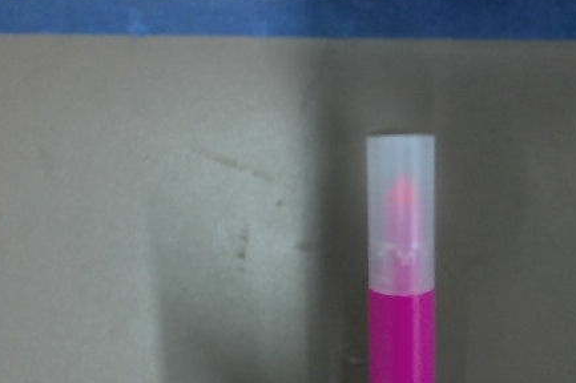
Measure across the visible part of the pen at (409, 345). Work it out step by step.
True size ≈ 1.5 cm
Edges: (370, 345), (434, 345)
Apparent size = 434 - 370 = 64 px
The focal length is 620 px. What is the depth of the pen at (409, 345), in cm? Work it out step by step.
Distance = focal length · true size / apparent size = 620 · 1.5 / 64 = 14.5 cm
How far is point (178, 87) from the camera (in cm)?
14.7
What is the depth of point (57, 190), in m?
0.152
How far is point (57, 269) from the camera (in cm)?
15.5
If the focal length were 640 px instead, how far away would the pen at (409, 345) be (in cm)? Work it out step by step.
Distance = focal length · true size / apparent size = 640 · 1.5 / 64 = 15.0 cm
